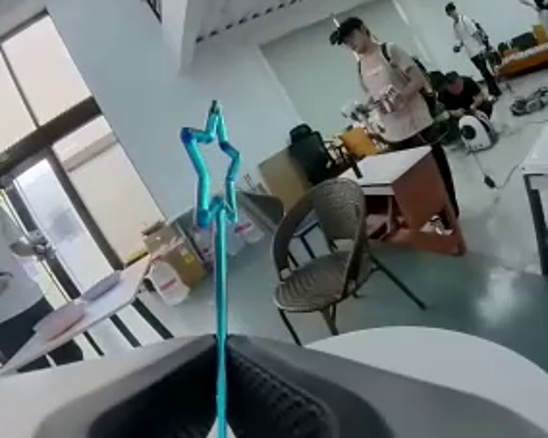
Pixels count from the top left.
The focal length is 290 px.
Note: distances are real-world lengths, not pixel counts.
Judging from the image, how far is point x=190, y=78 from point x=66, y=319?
11.5 feet.

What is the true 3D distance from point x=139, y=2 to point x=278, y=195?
11.3 feet.

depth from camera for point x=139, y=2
10.6 feet.

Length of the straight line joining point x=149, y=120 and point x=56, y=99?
4.8 feet.

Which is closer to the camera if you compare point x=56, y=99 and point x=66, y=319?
Point x=66, y=319.

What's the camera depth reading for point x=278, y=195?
13.1 feet.

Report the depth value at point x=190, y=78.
11.8 feet.

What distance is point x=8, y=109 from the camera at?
9.6 feet.

